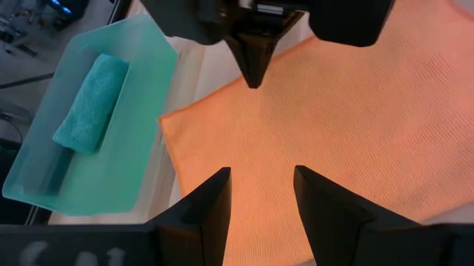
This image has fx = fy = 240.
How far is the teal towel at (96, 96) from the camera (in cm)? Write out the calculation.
Actual span: about 15.1 cm
Edges: (71, 148), (116, 58)
Apparent span = sqrt((116 - 71)^2 + (148 - 58)^2) = 101 px
Depth = focal length * actual span / apparent span = 240 * 15.1 / 101 = 35.9 cm
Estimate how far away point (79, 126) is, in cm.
34.6
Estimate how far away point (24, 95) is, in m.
2.384
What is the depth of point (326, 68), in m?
0.237
